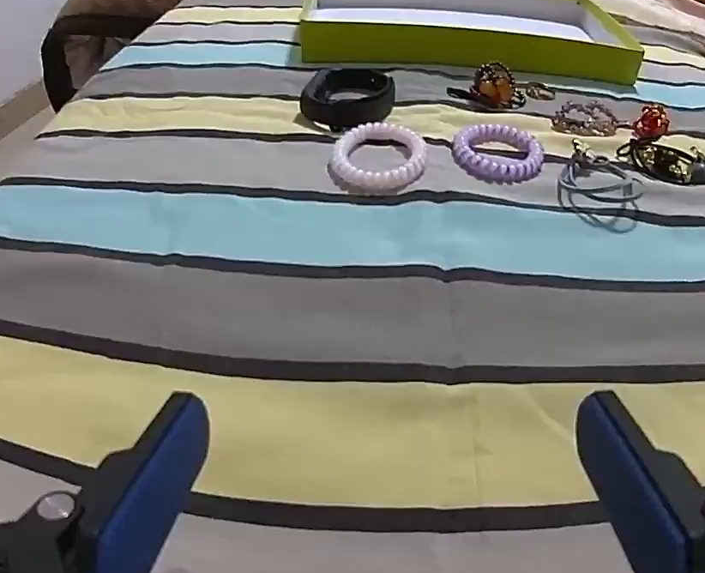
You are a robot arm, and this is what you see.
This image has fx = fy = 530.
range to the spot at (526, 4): 45 cm
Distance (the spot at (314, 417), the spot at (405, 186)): 13 cm
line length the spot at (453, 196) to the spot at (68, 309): 18 cm
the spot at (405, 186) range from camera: 26 cm
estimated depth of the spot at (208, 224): 24 cm
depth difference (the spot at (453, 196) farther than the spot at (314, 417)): 8 cm
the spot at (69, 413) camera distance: 17 cm
